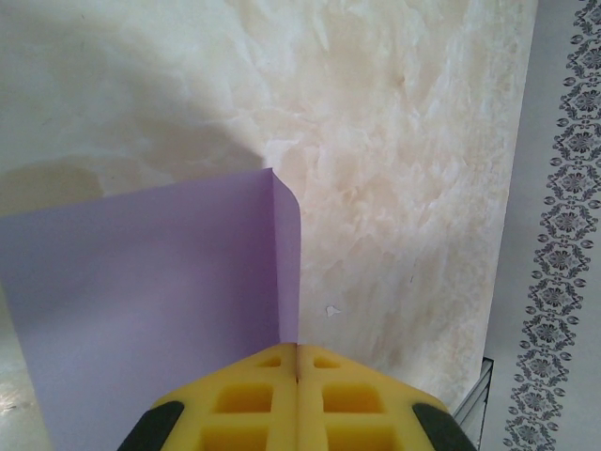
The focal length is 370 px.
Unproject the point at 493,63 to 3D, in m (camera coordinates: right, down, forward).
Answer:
(0.211, -0.175, 0.388)

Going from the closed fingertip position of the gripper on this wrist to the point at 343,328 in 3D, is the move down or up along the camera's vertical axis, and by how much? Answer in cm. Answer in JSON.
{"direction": "down", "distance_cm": 2.8}

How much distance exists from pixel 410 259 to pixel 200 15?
0.768ft

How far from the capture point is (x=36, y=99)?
9.4cm

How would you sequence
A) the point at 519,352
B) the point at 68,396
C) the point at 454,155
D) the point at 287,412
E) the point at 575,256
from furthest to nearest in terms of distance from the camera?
the point at 519,352, the point at 575,256, the point at 454,155, the point at 68,396, the point at 287,412

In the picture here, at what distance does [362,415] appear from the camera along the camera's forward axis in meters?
0.060

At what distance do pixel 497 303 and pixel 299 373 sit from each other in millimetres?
656

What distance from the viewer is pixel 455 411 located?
496 mm

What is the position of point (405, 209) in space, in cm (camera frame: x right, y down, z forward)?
(8.2, -1.4, 27.5)

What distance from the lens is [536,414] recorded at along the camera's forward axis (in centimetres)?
59.6

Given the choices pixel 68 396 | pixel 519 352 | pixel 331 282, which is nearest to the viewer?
pixel 68 396

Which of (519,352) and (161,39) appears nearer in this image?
(161,39)

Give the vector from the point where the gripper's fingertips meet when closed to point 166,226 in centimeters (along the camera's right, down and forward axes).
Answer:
(-4.5, -3.5, 3.5)

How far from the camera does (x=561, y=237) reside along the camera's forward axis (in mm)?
563

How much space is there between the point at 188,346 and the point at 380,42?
0.193 meters

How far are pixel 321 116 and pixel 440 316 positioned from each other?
278 mm

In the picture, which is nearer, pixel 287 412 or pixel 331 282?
pixel 287 412

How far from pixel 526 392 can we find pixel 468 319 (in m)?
0.261

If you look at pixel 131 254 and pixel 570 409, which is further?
pixel 570 409

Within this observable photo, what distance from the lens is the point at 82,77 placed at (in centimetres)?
10.2

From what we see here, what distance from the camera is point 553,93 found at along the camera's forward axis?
1.840ft

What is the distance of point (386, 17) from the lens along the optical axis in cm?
21.5

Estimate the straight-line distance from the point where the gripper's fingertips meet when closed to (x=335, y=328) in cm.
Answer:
13.6

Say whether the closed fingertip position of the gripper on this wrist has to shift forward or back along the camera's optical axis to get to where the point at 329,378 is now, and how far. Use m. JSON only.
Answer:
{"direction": "back", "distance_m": 0.021}

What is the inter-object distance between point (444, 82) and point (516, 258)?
1.402 ft

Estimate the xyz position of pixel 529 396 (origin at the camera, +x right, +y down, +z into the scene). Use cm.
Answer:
(38.7, 27.5, 60.1)

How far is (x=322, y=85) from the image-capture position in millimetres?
181
